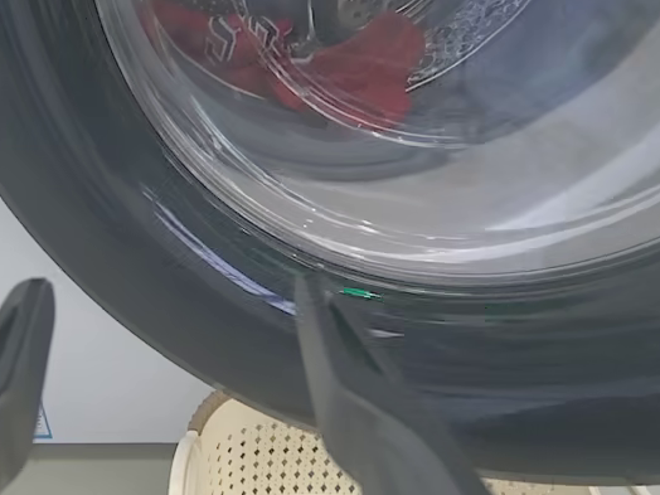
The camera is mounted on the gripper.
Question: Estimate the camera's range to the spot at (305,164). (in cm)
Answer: Somewhere near 38.1 cm.

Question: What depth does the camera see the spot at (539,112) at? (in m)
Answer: Looks like 0.391 m.

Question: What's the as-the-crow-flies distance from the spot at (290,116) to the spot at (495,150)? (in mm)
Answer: 123 mm

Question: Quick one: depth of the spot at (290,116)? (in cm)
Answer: It's 39.1 cm away.

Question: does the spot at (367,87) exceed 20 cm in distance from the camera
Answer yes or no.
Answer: Yes.

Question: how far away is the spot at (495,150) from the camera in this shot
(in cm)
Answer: Approximately 40.4 cm.

